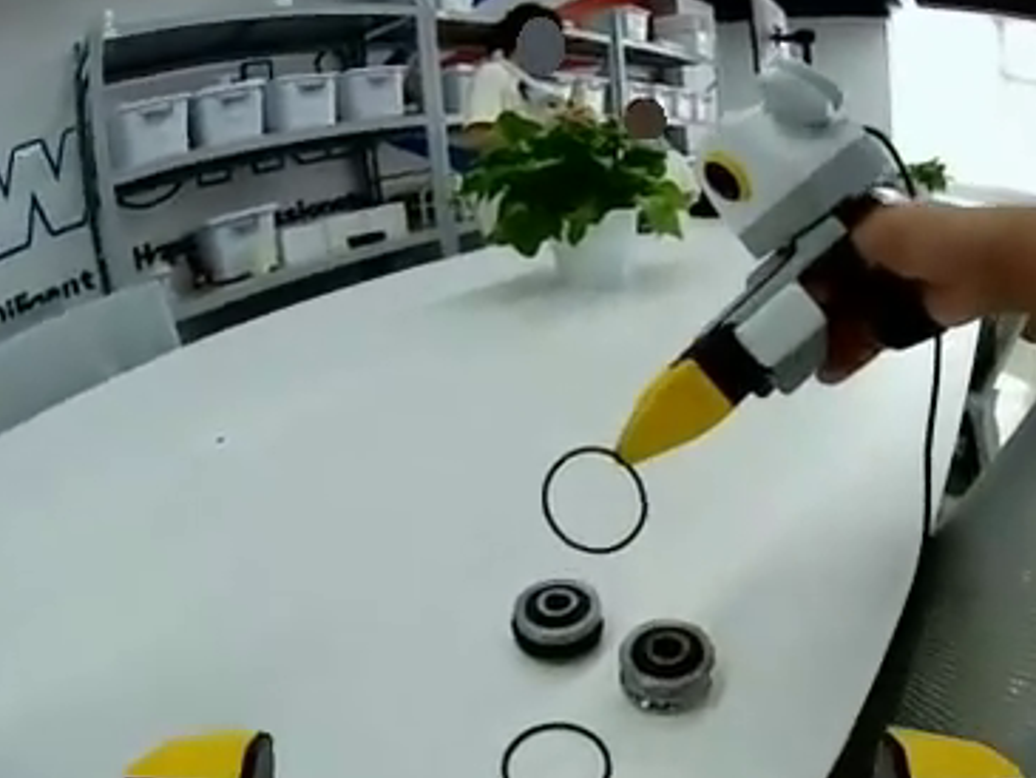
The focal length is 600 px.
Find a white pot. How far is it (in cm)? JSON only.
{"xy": [594, 265], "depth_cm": 92.6}
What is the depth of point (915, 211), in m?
0.226
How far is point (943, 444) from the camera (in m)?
0.428
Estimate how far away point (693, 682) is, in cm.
23.6
